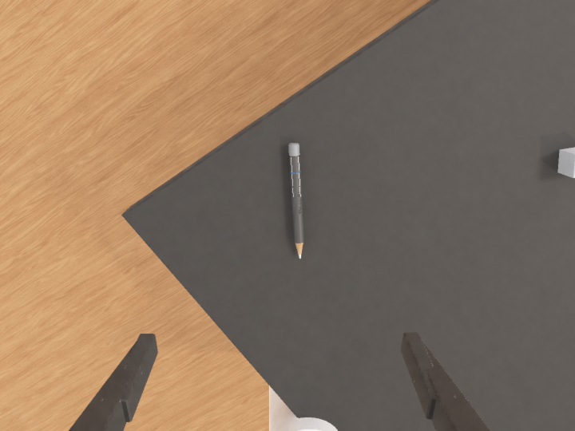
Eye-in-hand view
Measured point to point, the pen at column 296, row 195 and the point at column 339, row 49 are 676 mm apart.
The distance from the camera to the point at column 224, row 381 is 1247 mm.
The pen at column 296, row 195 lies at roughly 382 mm from the camera.
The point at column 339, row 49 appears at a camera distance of 940 mm.
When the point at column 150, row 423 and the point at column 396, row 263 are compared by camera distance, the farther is the point at column 150, row 423.
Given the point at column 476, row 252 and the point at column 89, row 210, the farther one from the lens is the point at column 89, row 210.
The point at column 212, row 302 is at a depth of 428 mm.
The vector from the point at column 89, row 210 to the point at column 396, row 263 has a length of 882 mm.
